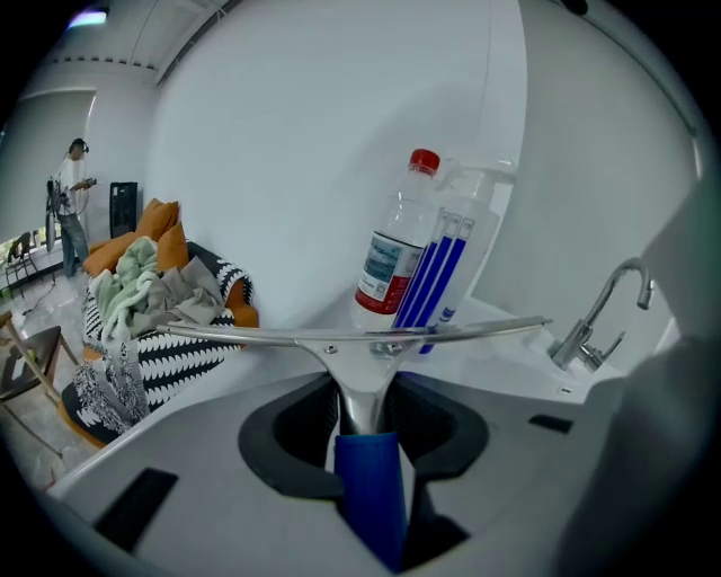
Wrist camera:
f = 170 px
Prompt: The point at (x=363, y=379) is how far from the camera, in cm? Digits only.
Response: 8.7

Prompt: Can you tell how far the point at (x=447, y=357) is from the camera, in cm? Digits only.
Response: 20.6

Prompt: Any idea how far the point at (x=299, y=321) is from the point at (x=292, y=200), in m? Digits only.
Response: 0.371

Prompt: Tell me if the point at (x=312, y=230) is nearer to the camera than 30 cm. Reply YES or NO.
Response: NO

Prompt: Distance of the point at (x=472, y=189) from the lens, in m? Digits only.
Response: 0.130

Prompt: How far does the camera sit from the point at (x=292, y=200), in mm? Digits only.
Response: 405

